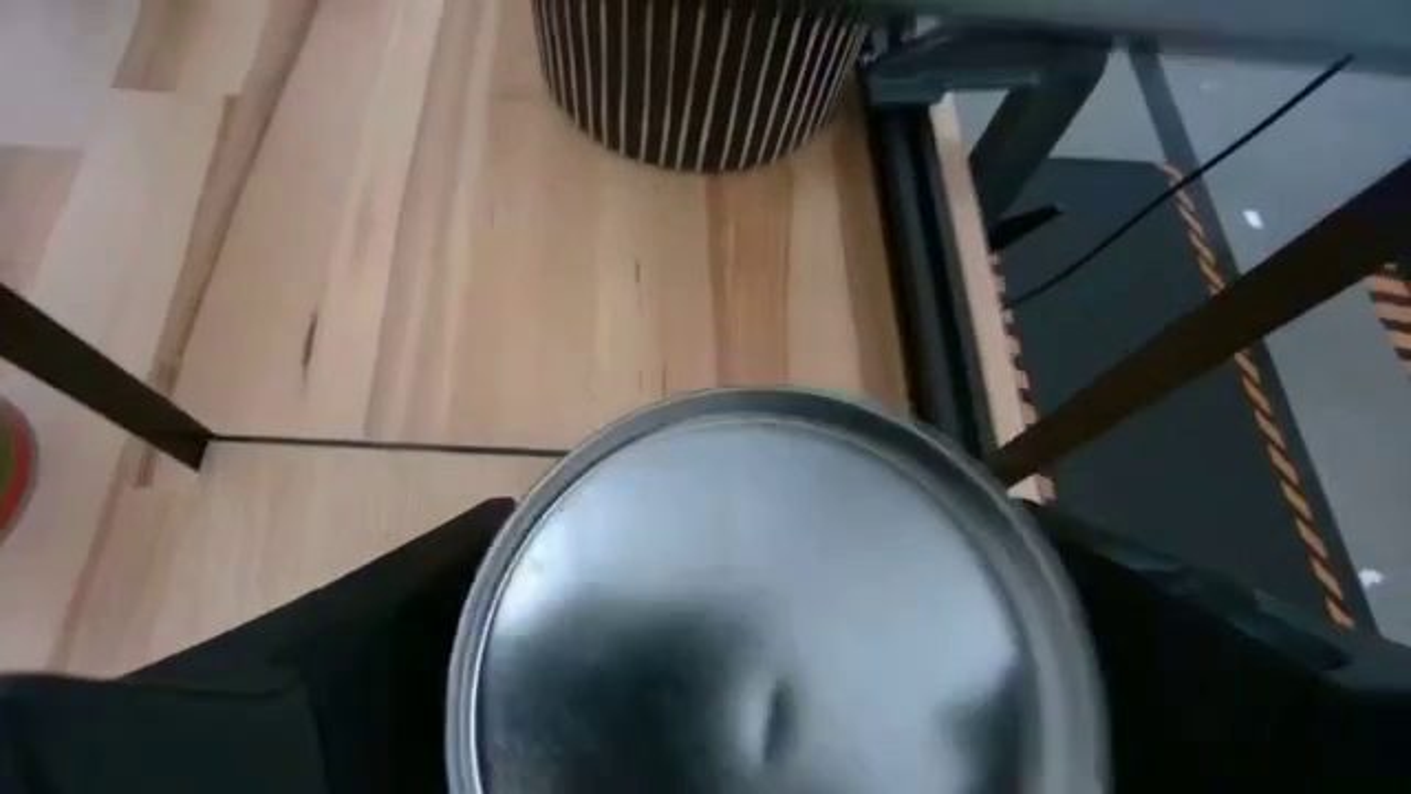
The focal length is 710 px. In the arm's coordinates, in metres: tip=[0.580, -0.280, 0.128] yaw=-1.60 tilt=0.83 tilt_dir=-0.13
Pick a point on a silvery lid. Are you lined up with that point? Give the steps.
Silvery lid: pixel (770, 596)
Where the gripper would land if lowered straight down: (774, 521)
Gap right in the picture ~ -0.007 m
Gap up in the picture ~ -0.017 m
Picture right, in the arm's axes = (cos(yaw), sin(yaw)) = (cos(-1.60), sin(-1.60)) = (-0.029, -1.000)
Picture up, in the arm's axes = (-sin(yaw), cos(yaw)) = (1.000, -0.029)
Move = gap right * picture right + gap up * picture up = -0.007 * (-0.029, -1.000) + (-0.017) * (1.000, -0.029) = (-0.017, 0.007) m
Goal = tip + move = (0.580, -0.280) + (-0.017, 0.007) = (0.563, -0.273) m
Length of the move = sqrt((-0.017)**2 + 0.007**2) = 0.018 m
Lined up (within 0.02 m)? 0.018 < 0.02, so yes
